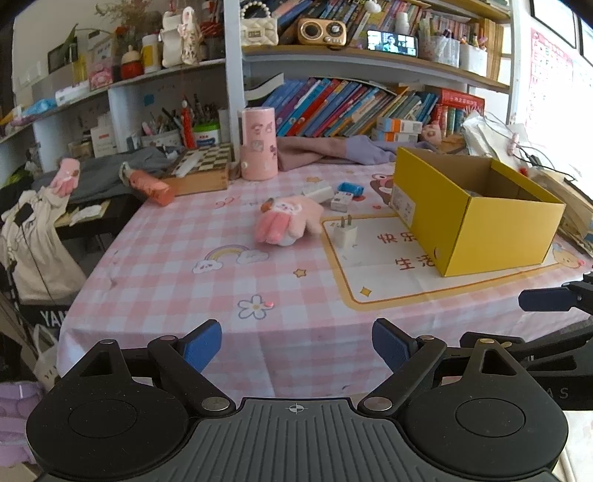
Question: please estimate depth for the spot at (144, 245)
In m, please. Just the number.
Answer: 0.40

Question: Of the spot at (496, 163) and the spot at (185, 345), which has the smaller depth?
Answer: spot at (185, 345)

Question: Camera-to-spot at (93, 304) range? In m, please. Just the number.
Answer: 0.29

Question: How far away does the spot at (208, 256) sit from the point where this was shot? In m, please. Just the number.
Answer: 0.37

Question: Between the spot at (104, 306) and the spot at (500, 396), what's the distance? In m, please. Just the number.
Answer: 0.38

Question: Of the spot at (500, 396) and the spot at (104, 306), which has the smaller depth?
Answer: spot at (500, 396)

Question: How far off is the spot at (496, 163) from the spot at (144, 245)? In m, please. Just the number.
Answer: 0.67

